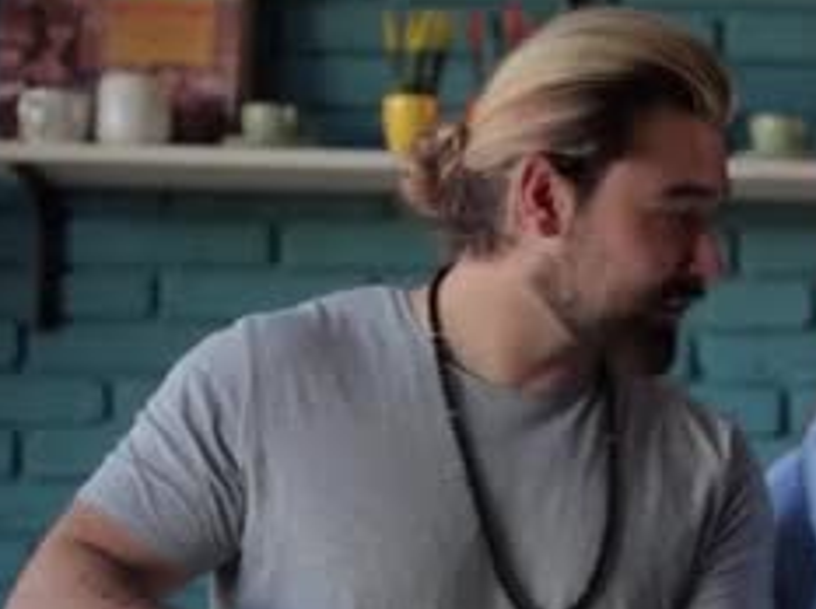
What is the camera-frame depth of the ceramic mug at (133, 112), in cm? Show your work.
Edges: (95, 107), (170, 107)
True size parallel to the image plane ≈ 9.9 cm
Apparent size = 170 − 95 = 75 px
Focal length ≈ 2570 px
Distance from the camera = focal length × true size / apparent size = 2570 × 9.9 / 75 = 339.2 cm
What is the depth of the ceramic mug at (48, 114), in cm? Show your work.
Edges: (15, 114), (91, 114)
True size parallel to the image plane ≈ 9.9 cm
Apparent size = 91 − 15 = 76 px
Distance from the camera = focal length × true size / apparent size = 2570 × 9.9 / 76 = 334.8 cm
